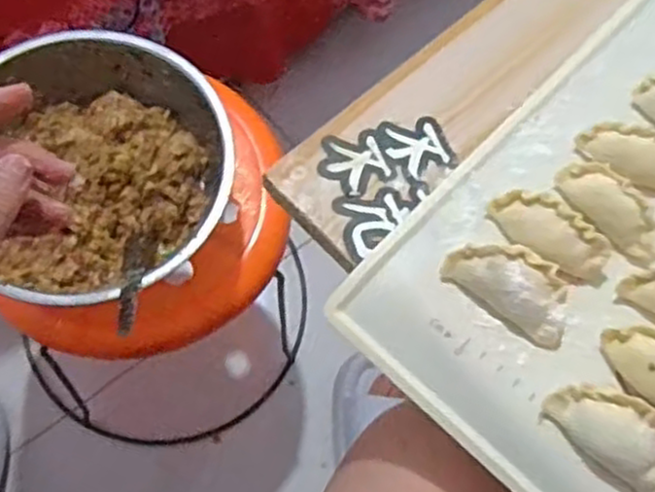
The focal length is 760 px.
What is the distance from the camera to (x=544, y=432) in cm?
35.6

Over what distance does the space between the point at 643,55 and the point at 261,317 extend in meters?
0.556

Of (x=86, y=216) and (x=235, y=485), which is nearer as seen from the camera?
(x=86, y=216)

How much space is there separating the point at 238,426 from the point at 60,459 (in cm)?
20.3

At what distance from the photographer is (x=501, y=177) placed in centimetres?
40.5

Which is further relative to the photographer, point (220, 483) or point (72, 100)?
point (220, 483)

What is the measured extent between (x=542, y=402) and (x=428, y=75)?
0.618 ft

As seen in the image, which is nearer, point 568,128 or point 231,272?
point 568,128

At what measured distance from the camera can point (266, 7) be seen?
0.863m

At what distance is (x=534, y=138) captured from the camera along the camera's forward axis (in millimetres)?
417

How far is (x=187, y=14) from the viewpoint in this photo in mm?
791

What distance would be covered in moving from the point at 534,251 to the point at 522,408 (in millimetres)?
78

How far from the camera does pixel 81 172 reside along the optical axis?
0.589 m

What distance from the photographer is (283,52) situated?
3.073 ft

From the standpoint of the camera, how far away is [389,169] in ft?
1.329

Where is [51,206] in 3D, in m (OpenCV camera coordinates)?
(-0.135, -0.019, 0.360)

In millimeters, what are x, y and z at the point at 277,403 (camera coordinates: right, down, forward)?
(-60, 182, 876)

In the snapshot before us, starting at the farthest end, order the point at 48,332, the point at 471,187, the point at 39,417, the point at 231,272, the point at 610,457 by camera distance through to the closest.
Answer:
the point at 39,417 → the point at 231,272 → the point at 48,332 → the point at 471,187 → the point at 610,457

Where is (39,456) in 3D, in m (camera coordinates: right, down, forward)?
(-0.323, 0.235, 0.823)

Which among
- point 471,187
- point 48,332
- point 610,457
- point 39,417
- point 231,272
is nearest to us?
point 610,457

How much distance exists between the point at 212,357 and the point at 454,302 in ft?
1.818

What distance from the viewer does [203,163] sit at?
616 millimetres

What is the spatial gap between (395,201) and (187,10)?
1.596 ft
